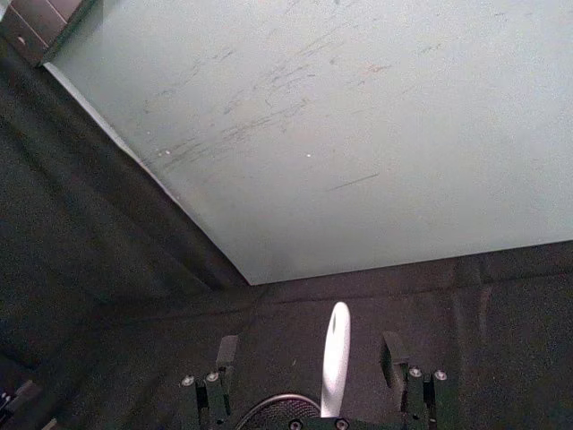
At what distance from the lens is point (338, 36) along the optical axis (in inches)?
21.54

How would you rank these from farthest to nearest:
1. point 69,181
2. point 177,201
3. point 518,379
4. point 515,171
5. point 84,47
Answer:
point 177,201
point 69,181
point 84,47
point 515,171
point 518,379

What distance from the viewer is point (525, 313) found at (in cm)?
28.5

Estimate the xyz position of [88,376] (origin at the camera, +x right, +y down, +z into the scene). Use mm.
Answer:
(-348, 283, 615)

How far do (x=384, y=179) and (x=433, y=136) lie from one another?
4.96 inches

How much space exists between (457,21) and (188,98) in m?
0.496

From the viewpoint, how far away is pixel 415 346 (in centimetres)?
31.9

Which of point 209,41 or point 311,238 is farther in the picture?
point 311,238

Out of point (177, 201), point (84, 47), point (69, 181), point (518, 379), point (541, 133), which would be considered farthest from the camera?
point (177, 201)

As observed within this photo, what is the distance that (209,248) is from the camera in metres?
0.978

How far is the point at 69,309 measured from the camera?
0.837 metres

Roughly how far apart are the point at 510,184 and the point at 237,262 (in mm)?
716

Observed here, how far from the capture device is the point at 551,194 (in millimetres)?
607

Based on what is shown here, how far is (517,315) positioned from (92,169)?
2.846 ft

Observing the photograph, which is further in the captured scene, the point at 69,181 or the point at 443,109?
the point at 69,181

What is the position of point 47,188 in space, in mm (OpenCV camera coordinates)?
(-541, -62, 792)

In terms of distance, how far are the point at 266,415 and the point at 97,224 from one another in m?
0.775

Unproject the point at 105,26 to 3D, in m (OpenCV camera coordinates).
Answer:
(-0.344, -0.361, 0.664)

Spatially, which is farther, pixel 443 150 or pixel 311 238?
pixel 311 238

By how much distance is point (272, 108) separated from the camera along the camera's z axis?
66.9 cm

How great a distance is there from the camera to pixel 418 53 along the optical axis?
0.528 m

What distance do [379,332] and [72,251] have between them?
77.2 cm

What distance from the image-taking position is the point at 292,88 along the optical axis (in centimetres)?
62.9
